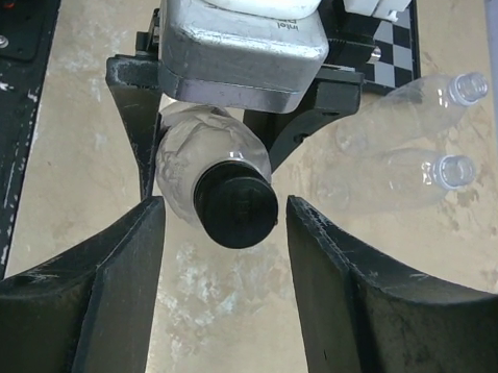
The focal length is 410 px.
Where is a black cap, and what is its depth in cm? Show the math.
Position in the image: (235, 203)
Endpoints: (216, 164), (256, 244)
Size in pixels = sqrt((256 - 216)^2 + (244 - 164)^2) = 89 px
Physical size ≈ 3.4 cm
Distance from the camera = focal length * physical size / size in pixels = 410 * 3.4 / 89 = 15.7 cm
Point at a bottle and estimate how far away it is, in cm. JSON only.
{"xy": [213, 164], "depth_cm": 16.8}
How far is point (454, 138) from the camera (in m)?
0.653
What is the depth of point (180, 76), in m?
0.105
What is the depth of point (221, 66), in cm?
10.3
